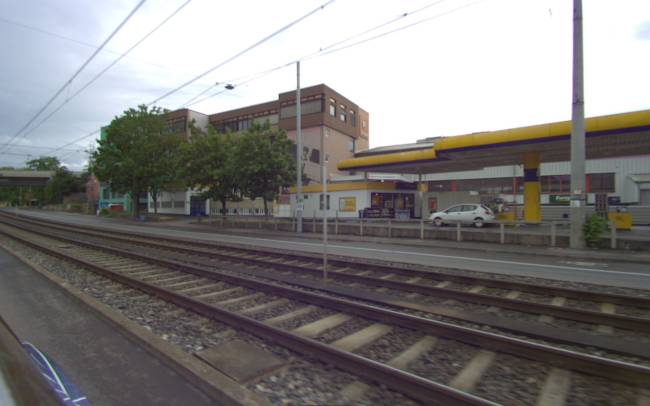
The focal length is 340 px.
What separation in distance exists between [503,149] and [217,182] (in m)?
21.3

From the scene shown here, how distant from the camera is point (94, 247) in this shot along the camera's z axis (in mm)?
15693

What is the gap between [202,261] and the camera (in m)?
11.0

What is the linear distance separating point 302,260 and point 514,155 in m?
16.9

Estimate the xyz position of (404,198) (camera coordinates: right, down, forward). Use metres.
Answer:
(7.39, -0.25, 29.68)

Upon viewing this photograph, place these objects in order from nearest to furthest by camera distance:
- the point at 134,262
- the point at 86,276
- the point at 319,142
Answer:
1. the point at 86,276
2. the point at 134,262
3. the point at 319,142

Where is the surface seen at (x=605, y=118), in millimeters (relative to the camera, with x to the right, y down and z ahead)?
(12980, -3689, 15376)

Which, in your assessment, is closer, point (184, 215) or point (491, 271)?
point (491, 271)

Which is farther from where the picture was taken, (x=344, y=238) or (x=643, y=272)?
(x=344, y=238)

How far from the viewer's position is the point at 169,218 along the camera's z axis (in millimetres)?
52917

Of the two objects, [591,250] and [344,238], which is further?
[344,238]

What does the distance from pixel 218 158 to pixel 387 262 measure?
2305cm

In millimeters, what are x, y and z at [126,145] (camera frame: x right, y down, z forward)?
(-24032, -6768, 42030)

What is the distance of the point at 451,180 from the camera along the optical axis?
4226cm

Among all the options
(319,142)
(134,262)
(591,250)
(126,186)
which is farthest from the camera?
(126,186)

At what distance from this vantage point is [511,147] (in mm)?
17903

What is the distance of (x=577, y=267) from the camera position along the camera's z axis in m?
10.8

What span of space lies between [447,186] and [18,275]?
41738 mm

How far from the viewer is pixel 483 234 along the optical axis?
1762cm

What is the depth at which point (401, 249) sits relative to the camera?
54.3 ft

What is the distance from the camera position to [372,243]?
60.2 feet

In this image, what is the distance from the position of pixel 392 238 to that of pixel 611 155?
49.7 feet

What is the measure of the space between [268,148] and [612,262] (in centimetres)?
2145
